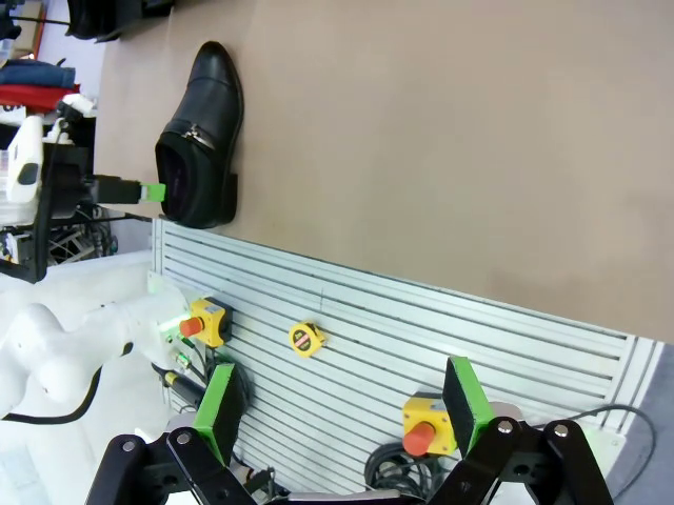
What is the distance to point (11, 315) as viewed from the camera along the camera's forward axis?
4.117 ft

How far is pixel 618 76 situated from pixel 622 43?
0.036 m

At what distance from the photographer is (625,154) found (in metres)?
0.268

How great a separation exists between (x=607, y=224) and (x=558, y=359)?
9.32 inches

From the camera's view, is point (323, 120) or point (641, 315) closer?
point (641, 315)

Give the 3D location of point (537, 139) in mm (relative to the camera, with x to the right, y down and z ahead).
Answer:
(188, -112, 312)

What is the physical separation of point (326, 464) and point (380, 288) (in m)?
0.410

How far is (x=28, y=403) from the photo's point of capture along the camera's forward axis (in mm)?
1274

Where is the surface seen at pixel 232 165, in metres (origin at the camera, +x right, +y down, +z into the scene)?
(-0.149, -0.133, 0.519)

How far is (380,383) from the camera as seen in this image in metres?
0.609

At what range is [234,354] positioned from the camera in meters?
0.794

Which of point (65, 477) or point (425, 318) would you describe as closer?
point (425, 318)

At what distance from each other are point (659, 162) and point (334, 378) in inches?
23.17

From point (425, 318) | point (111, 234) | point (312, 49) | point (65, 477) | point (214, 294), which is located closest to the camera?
point (312, 49)

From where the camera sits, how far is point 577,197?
0.301 metres

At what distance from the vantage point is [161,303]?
0.794 meters

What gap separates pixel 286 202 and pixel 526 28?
1.131 feet

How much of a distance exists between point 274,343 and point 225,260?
0.196 meters

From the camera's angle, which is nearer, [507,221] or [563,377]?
[507,221]

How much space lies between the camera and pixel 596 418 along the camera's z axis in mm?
419

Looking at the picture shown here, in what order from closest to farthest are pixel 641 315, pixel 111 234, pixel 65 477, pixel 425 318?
1. pixel 641 315
2. pixel 425 318
3. pixel 65 477
4. pixel 111 234

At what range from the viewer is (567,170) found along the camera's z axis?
302mm

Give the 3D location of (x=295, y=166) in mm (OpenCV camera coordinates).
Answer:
(-51, -114, 462)
